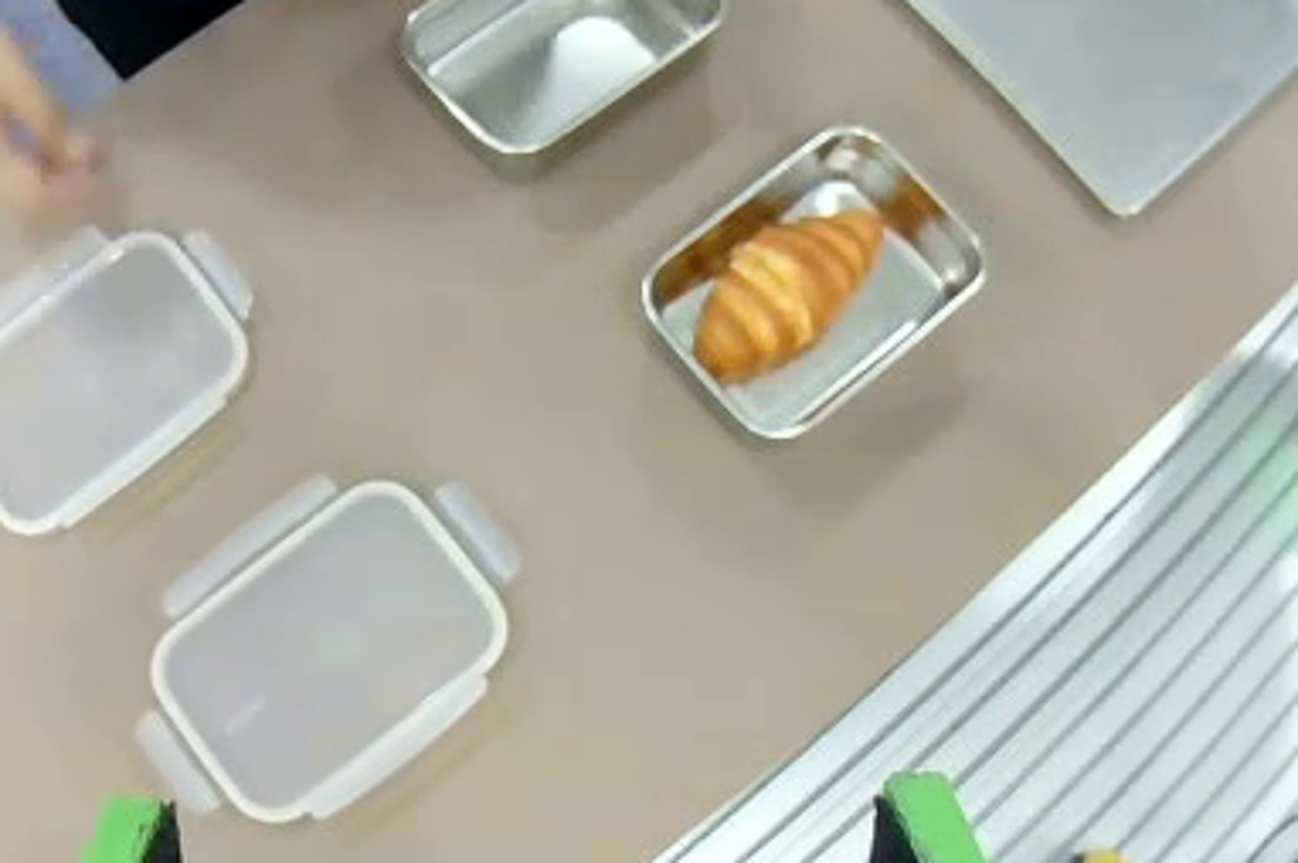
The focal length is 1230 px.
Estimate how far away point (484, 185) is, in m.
0.75
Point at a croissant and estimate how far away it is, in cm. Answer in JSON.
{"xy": [790, 280], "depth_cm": 68.1}
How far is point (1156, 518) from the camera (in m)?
0.83
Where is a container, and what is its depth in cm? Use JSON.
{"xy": [592, 1], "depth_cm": 78.4}
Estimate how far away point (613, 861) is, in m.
0.66
